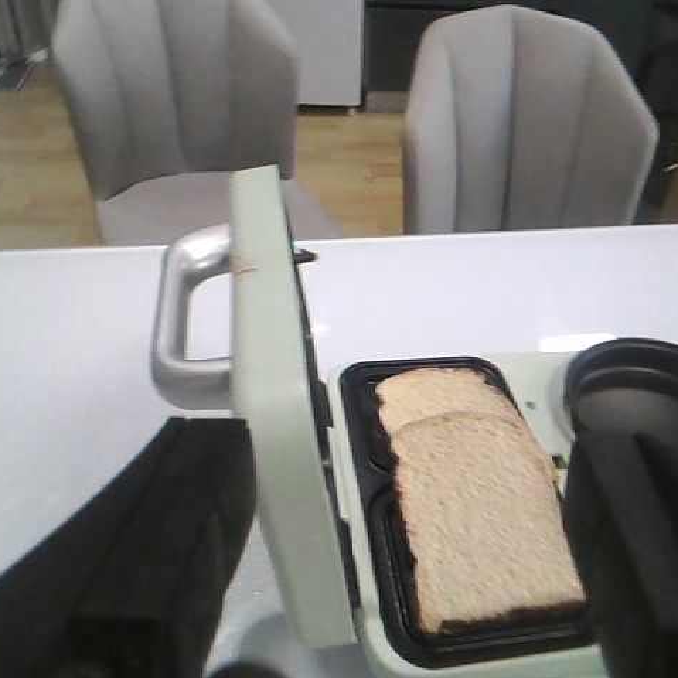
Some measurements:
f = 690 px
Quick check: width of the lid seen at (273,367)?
1.1 inches.

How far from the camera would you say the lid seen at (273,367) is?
11.1 inches.

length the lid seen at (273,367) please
10.5 inches.

